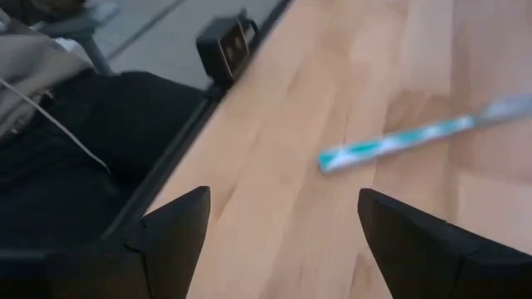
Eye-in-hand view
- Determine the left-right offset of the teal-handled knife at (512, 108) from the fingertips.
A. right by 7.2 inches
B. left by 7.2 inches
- A
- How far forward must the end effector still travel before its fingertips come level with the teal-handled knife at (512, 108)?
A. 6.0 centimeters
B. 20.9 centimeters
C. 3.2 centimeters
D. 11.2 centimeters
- D
